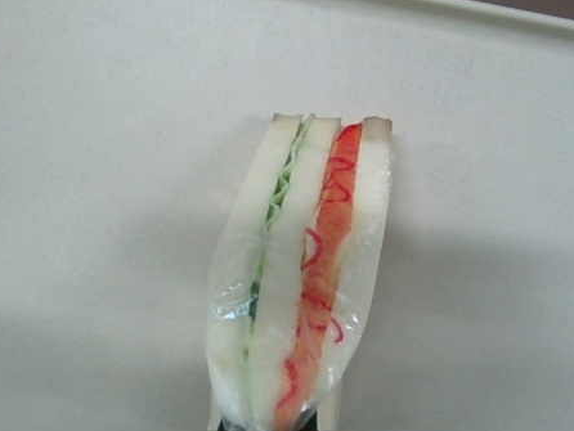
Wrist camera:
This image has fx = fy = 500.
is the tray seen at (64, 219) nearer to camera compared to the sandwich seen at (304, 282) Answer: Nope
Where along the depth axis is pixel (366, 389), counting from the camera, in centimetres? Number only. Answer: 22.6
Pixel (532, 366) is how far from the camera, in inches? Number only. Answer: 8.7
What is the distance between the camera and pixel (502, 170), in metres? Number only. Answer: 0.208
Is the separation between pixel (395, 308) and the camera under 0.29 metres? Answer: Yep
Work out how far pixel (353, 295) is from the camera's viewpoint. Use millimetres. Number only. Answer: 153
